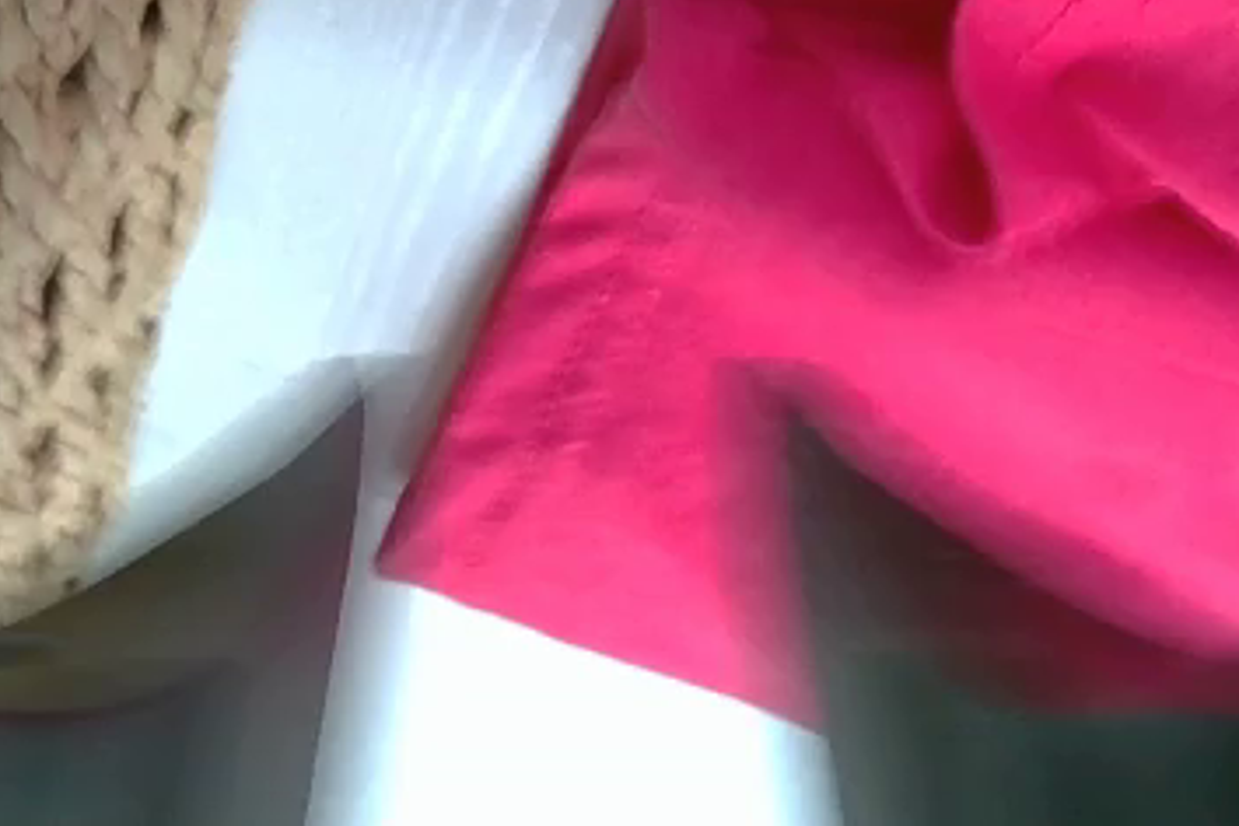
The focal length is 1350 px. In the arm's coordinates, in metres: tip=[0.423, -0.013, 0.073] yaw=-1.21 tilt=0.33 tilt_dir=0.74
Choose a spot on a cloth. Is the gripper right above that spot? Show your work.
Cloth: pixel (1163, 117)
Spot straight below the gripper: (589, 129)
Gap right in the image ≈ 0.074 m
Gap up in the image ≈ 0.014 m
Image right, in the arm's axes = (cos(yaw), sin(yaw)) = (cos(-1.21), sin(-1.21)) = (0.353, -0.936)
Image up, in the arm's axes = (-sin(yaw), cos(yaw)) = (0.936, 0.353)
Move = gap right × image right + gap up × image up = 0.074 × (0.353, -0.936) + 0.014 × (0.936, 0.353) = (0.039, -0.064) m
Goal = tip + move = (0.423, -0.013) + (0.039, -0.064) = (0.462, -0.077) m
Distance to move = √(0.039² + (-0.064)²) = 0.075 m
Lined up (within 0.02 m)? 0.075 ≥ 0.02, so no
